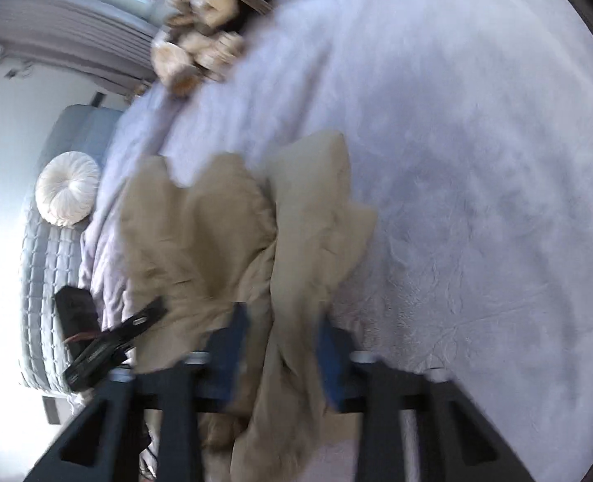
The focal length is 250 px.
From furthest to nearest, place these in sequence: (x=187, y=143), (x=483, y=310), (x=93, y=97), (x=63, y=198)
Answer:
(x=93, y=97)
(x=63, y=198)
(x=187, y=143)
(x=483, y=310)

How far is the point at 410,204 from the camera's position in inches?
6.89

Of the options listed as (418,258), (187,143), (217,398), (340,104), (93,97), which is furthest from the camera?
(93,97)

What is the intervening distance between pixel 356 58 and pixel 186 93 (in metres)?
0.585

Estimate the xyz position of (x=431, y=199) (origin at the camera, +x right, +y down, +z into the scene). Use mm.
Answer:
(98, -30, 165)

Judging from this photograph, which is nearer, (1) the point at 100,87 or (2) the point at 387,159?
(2) the point at 387,159

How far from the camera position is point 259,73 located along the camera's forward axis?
1.319ft

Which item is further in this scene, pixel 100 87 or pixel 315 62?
pixel 100 87

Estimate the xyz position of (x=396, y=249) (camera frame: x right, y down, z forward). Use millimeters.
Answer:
(72, 5, 173)

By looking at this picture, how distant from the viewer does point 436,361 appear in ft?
0.440

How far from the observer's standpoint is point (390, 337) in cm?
15.9

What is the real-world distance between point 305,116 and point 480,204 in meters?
0.243

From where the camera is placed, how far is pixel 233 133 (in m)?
0.404

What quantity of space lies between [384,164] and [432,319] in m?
0.127

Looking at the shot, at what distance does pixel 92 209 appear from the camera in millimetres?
940

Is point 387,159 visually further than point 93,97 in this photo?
No

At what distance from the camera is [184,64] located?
54.7cm

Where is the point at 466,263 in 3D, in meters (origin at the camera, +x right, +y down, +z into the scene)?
(0.111, 0.014, 0.139)

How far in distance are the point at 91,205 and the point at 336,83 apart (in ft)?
4.024

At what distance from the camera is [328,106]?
0.281 m

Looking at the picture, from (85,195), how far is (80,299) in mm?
1042

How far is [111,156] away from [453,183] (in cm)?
133.7

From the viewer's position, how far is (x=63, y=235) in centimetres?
86.0
